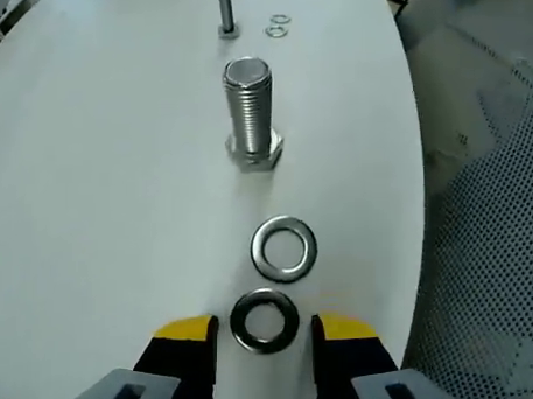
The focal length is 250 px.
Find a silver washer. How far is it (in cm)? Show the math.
Position in the image: (274, 225)
Endpoints: (251, 249), (316, 249)
Apparent size = 316 - 251 = 65 px
Actual size ≈ 3.6 cm
Depth = focal length · actual size / apparent size = 250 · 3.6 / 65 = 13.8 cm
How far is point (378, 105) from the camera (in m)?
0.157
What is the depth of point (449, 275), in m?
0.126
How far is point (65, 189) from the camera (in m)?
0.147
